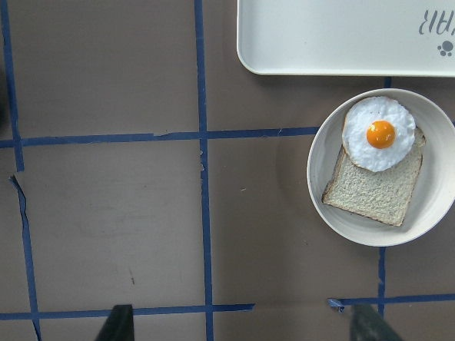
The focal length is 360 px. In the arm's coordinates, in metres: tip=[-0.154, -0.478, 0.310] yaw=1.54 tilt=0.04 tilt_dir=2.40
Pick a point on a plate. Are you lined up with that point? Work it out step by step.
Plate: pixel (433, 195)
Spot straight below the gripper: (216, 208)
Error right in the image ≈ 0.288 m
Error up in the image ≈ 0.013 m
Image right, in the arm's axes = (cos(yaw), sin(yaw)) = (cos(1.54), sin(1.54)) = (0.031, 1.000)
Image up, in the arm's axes = (-sin(yaw), cos(yaw)) = (-1.000, 0.031)
Move = error right * image right + error up * image up = 0.288 * (0.031, 1.000) + 0.013 * (-1.000, 0.031) = (-0.004, 0.288) m
Target = tip + move = (-0.154, -0.478) + (-0.004, 0.288) = (-0.158, -0.190) m
Distance to move = sqrt((-0.004)^2 + 0.288^2) = 0.288 m
Lined up (within 0.02 m)? 0.288 >= 0.02, so no
